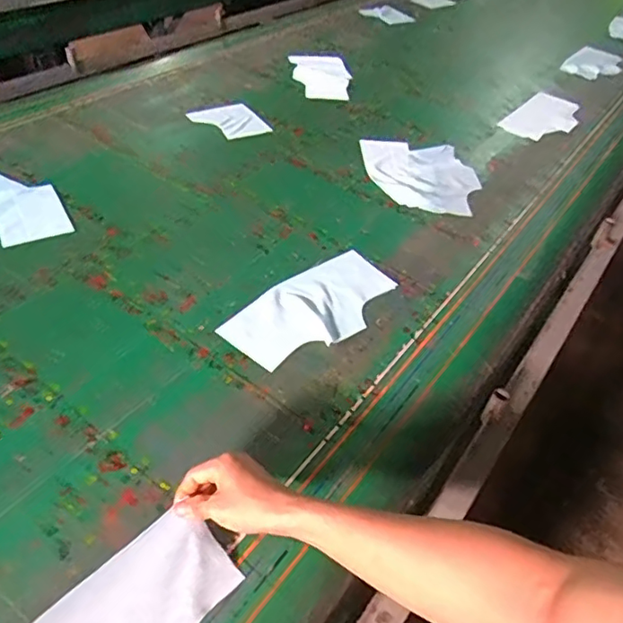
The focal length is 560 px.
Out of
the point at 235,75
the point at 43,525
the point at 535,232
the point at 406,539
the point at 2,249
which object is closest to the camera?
the point at 406,539

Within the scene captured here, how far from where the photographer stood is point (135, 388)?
0.729m

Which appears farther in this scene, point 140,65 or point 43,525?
point 140,65

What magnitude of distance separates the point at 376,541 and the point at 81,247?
696 mm

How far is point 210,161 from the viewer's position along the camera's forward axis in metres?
1.157

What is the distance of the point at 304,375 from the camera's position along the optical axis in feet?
2.539

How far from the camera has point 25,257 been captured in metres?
0.895

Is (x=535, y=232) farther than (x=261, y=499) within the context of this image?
Yes

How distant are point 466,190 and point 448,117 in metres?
0.256

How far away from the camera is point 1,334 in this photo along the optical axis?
0.769 meters

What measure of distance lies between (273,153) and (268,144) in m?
0.049

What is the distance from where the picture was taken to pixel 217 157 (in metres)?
1.170

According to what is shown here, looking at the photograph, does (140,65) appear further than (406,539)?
Yes

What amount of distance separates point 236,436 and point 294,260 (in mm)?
357

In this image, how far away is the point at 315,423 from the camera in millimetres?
718

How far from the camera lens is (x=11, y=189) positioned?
3.342ft

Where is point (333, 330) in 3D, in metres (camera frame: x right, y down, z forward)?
(0.033, 0.029, 0.832)

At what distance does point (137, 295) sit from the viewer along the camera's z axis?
858 mm

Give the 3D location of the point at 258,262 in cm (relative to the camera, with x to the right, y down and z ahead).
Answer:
(-8.8, -8.2, 93.2)

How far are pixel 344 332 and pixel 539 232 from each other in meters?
0.496

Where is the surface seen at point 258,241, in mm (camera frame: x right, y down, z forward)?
(-93, -123, 972)

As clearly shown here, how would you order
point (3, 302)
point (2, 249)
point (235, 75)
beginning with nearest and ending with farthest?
point (3, 302), point (2, 249), point (235, 75)

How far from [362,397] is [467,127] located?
826 mm
